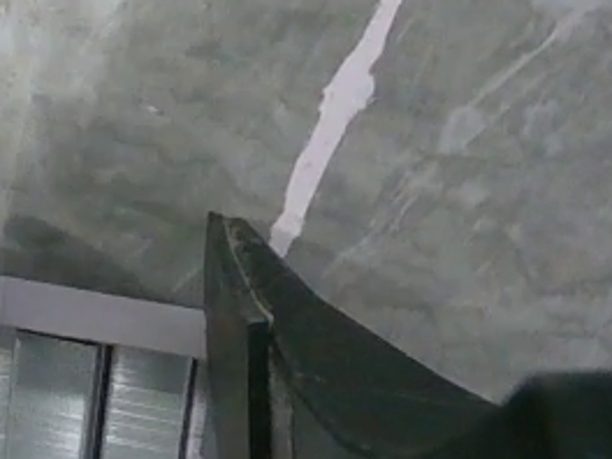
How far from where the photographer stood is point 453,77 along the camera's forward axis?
0.145 m

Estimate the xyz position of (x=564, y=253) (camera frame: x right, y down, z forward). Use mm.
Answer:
(37, 3, 156)

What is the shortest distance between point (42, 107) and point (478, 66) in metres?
0.063

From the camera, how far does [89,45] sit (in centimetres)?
14.2

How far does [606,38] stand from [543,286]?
38mm

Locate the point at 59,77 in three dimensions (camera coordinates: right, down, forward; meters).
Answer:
(-0.036, -0.022, 0.144)

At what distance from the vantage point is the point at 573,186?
0.499ft

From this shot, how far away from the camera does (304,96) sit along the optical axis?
146 mm

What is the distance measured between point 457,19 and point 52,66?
5.8 cm

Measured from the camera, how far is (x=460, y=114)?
14.7 cm

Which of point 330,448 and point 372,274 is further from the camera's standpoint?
point 372,274

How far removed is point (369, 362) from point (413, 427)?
0.160ft

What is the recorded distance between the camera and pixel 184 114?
0.147 meters

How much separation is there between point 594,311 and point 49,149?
0.085 meters

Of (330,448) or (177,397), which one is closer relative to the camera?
(330,448)

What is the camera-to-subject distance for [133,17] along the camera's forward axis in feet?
0.461

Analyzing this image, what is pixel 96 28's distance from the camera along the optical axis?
14.1 centimetres

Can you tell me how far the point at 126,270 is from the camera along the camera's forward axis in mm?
156

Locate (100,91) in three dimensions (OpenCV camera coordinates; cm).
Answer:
(-3.0, -2.0, 14.5)

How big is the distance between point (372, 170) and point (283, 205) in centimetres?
1.4
